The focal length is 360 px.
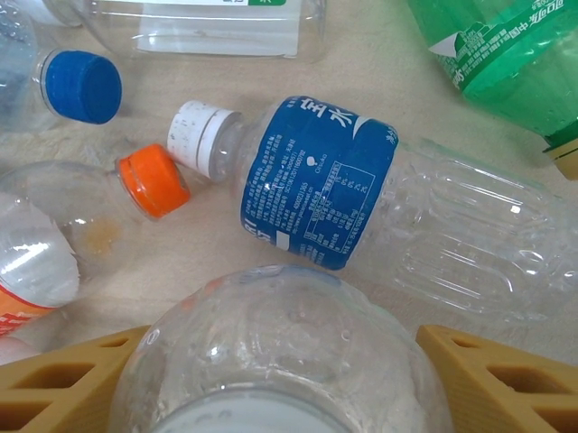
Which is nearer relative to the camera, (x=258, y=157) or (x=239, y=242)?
(x=258, y=157)

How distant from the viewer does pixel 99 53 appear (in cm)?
20.4

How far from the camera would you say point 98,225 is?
0.16 m

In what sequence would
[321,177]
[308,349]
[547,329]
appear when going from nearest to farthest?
[308,349]
[321,177]
[547,329]

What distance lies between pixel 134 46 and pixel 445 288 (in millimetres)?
196

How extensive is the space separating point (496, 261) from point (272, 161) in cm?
8.5

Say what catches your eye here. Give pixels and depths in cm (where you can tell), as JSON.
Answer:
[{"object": "blue-labelled bottle", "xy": [315, 179], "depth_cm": 12.3}, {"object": "blue cap", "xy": [83, 86], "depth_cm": 15.7}, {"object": "orange cap", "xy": [153, 179], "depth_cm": 14.7}, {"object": "clear bottle", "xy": [271, 315]}, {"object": "green-labelled bottle", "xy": [506, 54], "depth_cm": 14.5}]

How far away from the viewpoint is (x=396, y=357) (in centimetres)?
6.7

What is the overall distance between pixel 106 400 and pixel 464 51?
18.1 cm

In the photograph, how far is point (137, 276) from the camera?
184 millimetres

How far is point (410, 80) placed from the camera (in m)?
0.19

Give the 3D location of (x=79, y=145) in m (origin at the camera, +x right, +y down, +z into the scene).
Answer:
(-0.116, -0.038, 0.196)

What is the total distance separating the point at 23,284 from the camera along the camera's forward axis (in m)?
0.14

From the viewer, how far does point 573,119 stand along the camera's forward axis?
15.0 cm

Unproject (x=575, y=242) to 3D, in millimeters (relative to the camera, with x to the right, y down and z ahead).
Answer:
(97, 9, 118)

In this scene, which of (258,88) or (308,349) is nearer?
(308,349)

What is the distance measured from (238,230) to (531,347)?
6.08 inches

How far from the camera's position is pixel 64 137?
0.20 m
